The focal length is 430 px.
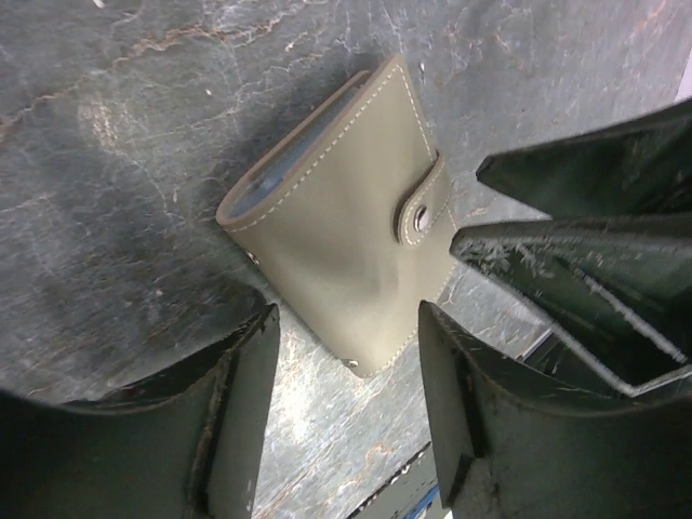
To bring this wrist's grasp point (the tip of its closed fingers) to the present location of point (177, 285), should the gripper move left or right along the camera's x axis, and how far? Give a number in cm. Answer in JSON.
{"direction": "left", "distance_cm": 4.9}

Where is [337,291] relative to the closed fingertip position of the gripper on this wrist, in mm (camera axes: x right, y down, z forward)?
(-3, -9, -5)

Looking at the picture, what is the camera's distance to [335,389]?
195 mm

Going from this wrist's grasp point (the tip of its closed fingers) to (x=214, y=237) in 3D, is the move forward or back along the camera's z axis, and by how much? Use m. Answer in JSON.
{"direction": "back", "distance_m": 0.023}

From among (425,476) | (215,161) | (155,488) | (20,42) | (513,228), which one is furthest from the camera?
(425,476)

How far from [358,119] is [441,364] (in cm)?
7.5

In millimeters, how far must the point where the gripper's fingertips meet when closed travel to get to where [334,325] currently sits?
6

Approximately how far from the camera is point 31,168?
89 mm

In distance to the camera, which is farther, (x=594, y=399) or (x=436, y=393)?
(x=436, y=393)

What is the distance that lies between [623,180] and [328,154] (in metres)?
0.127

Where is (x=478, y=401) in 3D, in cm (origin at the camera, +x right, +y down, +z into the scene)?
(2.4, 2.7, 8.0)

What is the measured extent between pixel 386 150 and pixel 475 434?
0.297 feet

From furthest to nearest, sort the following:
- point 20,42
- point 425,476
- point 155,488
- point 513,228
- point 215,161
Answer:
point 425,476 > point 513,228 > point 215,161 > point 20,42 > point 155,488

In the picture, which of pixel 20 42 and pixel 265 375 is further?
pixel 265 375

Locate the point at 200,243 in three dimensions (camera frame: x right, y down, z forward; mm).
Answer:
(-44, -5, 123)

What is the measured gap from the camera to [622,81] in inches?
13.75

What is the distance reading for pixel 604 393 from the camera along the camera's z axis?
398mm

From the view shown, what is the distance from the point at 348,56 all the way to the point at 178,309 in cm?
9.7

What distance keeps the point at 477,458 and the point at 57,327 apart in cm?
10.1

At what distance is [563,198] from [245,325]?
0.481 feet

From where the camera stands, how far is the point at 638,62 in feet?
1.193

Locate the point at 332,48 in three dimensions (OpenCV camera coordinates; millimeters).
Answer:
(-6, -68, 134)

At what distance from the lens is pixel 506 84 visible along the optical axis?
8.54 inches

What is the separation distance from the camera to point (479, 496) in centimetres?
8.0

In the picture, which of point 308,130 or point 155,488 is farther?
point 308,130

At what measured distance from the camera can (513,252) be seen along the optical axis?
14.2 centimetres

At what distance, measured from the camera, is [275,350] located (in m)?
0.143
